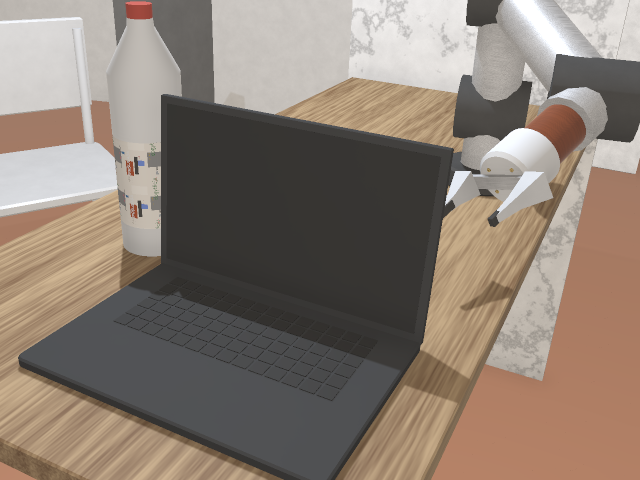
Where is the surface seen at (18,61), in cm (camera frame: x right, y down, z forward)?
(-88.4, -52.3, 201.5)

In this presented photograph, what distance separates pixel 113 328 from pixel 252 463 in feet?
0.799

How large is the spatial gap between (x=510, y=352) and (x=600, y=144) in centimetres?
196.9

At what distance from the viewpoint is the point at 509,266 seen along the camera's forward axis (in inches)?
36.04

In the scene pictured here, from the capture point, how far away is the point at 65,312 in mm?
775

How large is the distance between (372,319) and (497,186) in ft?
0.750

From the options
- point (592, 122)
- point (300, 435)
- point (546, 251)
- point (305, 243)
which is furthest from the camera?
point (546, 251)

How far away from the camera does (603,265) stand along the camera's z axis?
259.4 centimetres

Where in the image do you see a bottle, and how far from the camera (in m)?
(140, 125), 0.822 m

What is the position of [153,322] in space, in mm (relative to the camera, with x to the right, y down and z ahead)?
(-180, 89, 742)

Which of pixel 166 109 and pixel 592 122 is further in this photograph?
pixel 592 122

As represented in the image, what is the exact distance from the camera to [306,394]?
646mm

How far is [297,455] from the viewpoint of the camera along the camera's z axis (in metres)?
0.575

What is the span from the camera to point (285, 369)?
0.677 m

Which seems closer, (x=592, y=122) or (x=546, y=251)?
(x=592, y=122)

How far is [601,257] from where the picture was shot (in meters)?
2.653

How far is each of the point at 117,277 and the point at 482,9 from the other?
636 millimetres

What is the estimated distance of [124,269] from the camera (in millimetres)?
868
